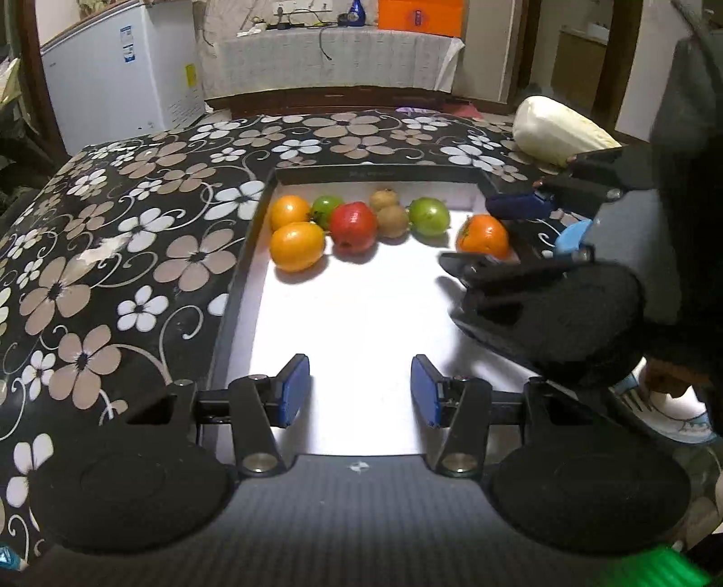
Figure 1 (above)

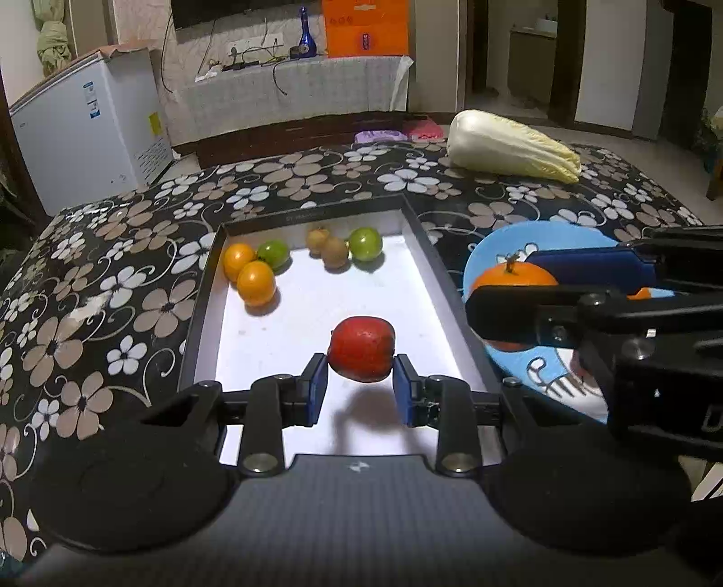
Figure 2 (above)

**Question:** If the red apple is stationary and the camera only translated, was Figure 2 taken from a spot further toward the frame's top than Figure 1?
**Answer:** Yes.

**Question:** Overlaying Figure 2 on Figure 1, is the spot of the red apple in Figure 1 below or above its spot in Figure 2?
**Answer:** Above.

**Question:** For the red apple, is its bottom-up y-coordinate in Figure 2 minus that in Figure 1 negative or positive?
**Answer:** Negative.

